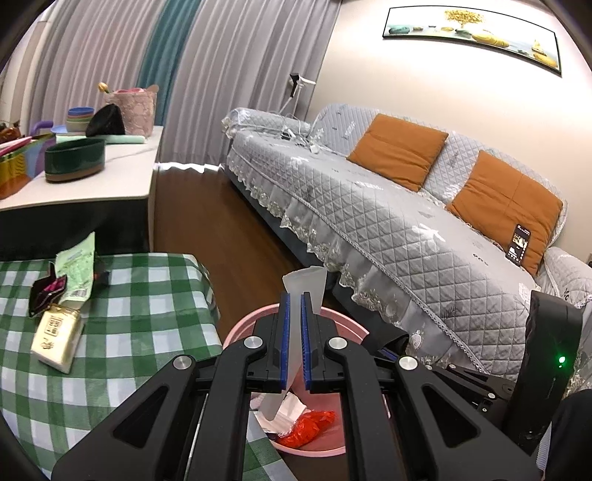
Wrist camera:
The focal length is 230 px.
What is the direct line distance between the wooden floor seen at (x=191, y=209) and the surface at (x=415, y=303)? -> 1137 millimeters
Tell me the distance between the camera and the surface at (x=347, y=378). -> 61 millimeters
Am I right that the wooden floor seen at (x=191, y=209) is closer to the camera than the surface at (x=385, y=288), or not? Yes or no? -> no
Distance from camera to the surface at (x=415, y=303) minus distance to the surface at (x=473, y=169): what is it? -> -301 millimeters
